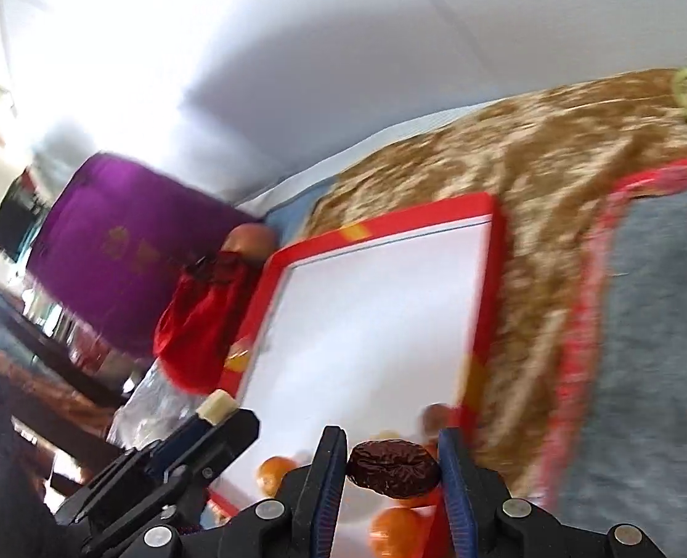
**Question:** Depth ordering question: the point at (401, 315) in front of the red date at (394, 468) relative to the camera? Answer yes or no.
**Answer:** No

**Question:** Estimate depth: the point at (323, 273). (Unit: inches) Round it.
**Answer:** 15

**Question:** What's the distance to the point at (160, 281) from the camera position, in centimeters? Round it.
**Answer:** 50

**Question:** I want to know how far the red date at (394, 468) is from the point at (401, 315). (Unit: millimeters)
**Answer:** 173

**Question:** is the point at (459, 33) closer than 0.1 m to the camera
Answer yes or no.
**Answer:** No

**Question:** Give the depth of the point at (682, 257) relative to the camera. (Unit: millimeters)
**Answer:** 130

